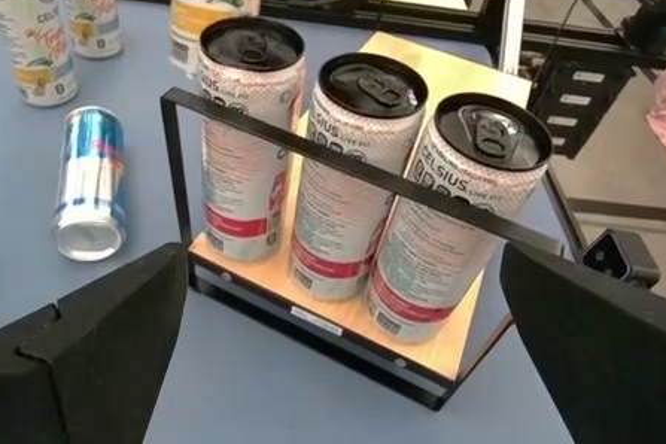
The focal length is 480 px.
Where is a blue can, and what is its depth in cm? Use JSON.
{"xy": [90, 219], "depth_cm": 34.3}
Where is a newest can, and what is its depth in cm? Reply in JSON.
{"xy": [252, 48], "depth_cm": 24.5}
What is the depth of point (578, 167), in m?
1.986
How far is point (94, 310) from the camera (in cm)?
7.1
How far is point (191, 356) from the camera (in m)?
0.331
